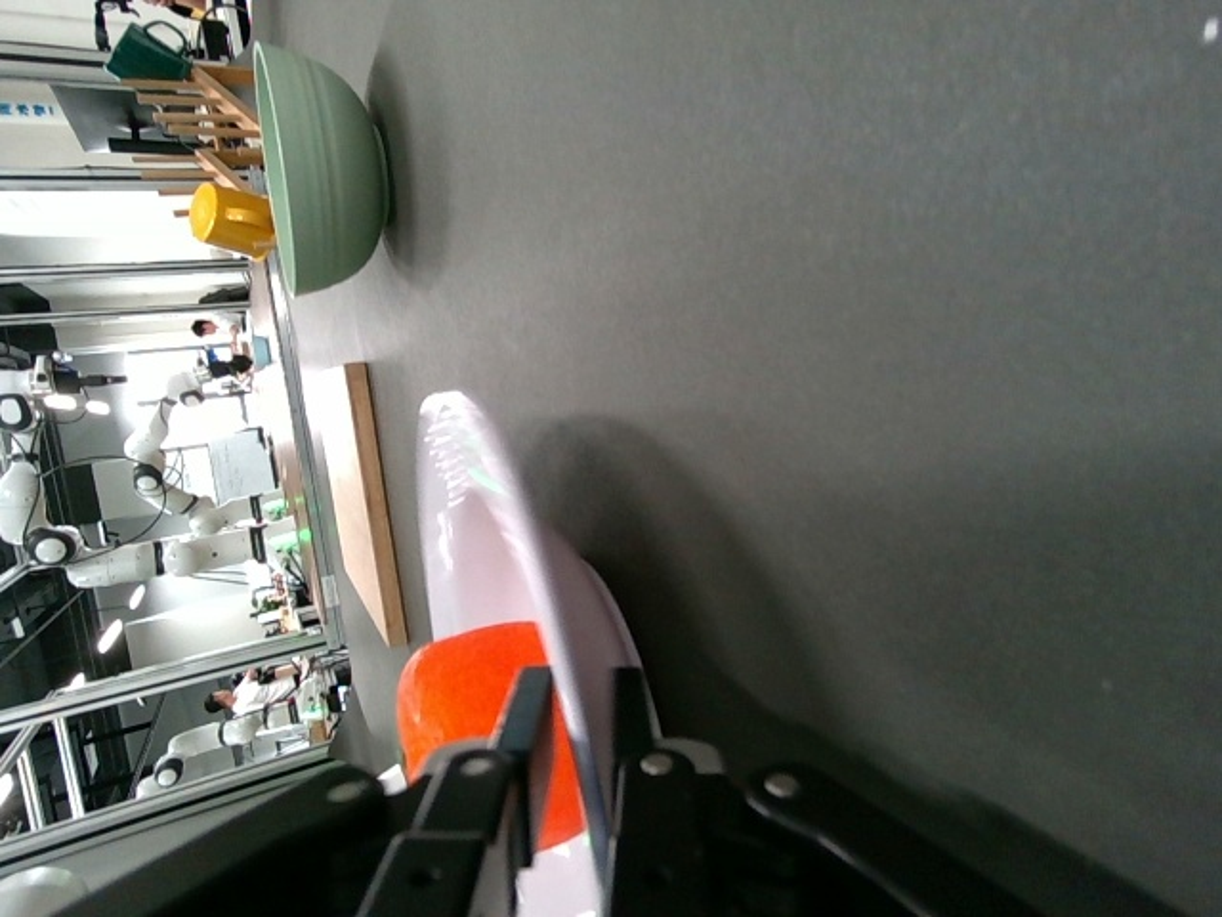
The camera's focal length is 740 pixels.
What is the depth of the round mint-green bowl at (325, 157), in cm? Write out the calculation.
Actual span ≈ 11.2 cm
Opposite edges: (312, 59), (339, 279)
Span in pixels = √((339 − 312)² + (279 − 59)²) = 222 px
Depth = focal length × actual span / span in pixels = 740 × 11.2 / 222 = 37.3 cm
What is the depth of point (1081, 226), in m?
0.086
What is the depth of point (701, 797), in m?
0.113
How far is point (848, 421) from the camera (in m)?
0.125
